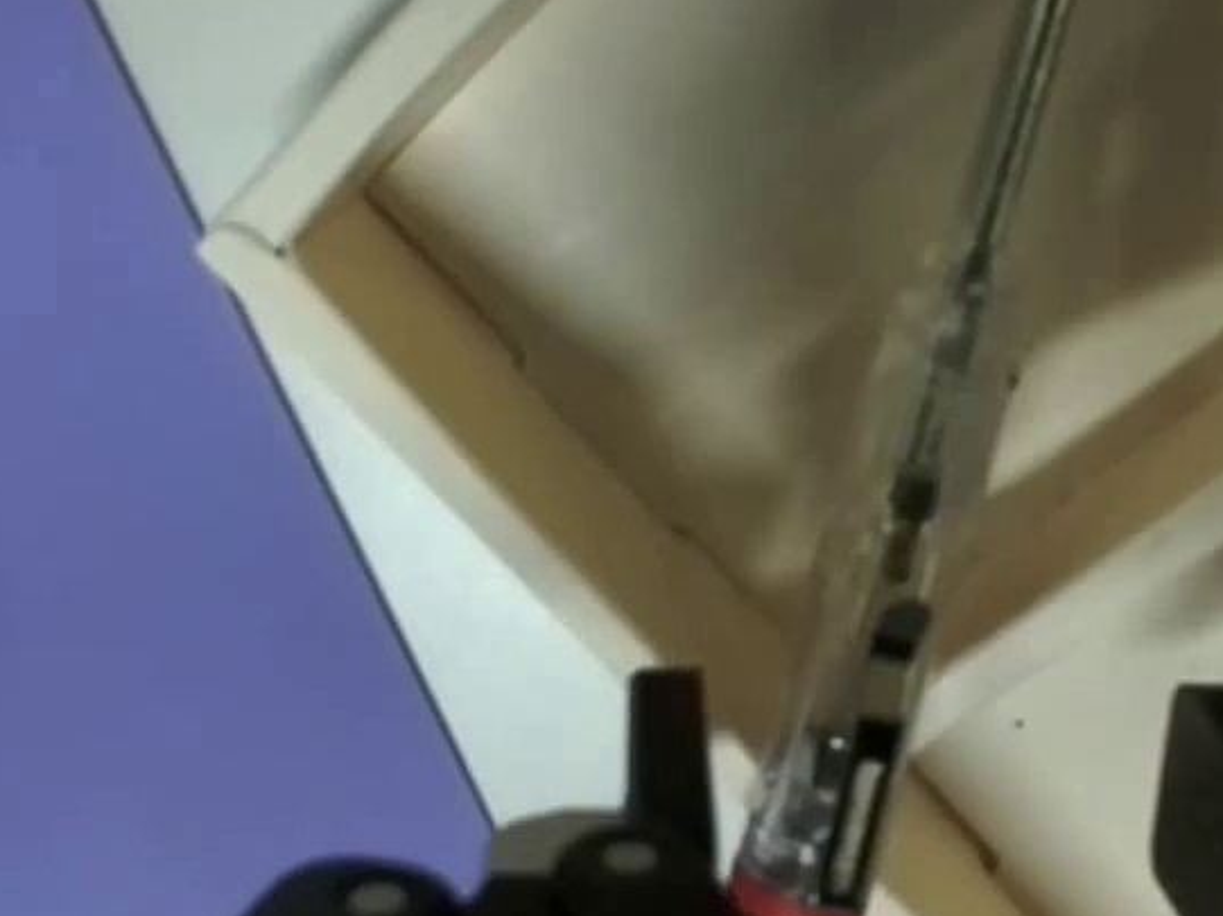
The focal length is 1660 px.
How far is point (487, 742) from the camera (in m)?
0.224
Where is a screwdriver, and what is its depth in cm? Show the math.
Location: (801, 883)
Opposite edges: (878, 342), (1009, 378)
Apparent size = sqrt((1009 - 878)**2 + (378 - 342)**2) = 136 px
Actual size ~ 1.4 cm
Distance = focal length * actual size / apparent size = 1660 * 1.4 / 136 = 17.1 cm
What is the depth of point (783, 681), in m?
0.202
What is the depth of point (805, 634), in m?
0.190
